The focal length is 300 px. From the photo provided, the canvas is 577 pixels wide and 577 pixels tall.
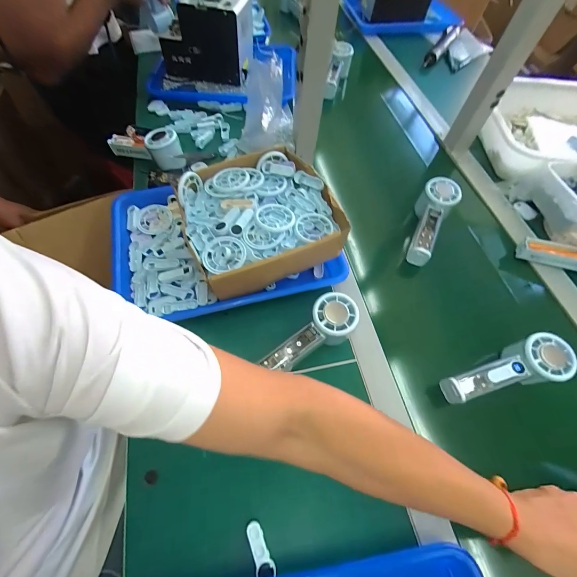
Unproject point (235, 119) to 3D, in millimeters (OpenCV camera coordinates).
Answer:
(-119, -379, 668)

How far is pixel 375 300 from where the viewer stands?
1.320m

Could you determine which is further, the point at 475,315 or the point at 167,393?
the point at 475,315

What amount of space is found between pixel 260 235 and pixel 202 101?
44.6cm

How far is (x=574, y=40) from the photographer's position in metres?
1.743

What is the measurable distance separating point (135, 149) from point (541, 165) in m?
0.706

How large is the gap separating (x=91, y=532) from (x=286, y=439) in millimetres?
314

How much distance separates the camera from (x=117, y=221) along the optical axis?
1.641 feet

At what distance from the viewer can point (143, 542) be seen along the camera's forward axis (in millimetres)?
313

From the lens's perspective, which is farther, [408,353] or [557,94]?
[408,353]

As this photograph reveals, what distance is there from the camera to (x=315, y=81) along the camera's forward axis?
67.5 centimetres

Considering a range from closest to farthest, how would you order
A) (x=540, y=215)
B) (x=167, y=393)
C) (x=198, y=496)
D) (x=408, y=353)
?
(x=167, y=393)
(x=198, y=496)
(x=540, y=215)
(x=408, y=353)

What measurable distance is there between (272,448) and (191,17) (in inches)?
32.71

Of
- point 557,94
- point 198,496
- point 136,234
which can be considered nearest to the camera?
point 198,496

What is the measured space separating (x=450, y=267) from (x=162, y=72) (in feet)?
3.613

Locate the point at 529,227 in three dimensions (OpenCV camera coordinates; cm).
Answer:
(44.1, -11.2, 56.5)

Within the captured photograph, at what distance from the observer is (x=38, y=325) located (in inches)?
5.41

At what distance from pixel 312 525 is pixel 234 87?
2.747 feet

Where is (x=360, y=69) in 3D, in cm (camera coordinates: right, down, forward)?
(25.0, -76.3, 104.5)

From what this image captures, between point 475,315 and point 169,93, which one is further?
point 475,315

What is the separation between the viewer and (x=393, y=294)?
128.5 centimetres

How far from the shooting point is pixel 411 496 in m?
0.252

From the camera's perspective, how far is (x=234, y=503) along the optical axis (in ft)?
1.136
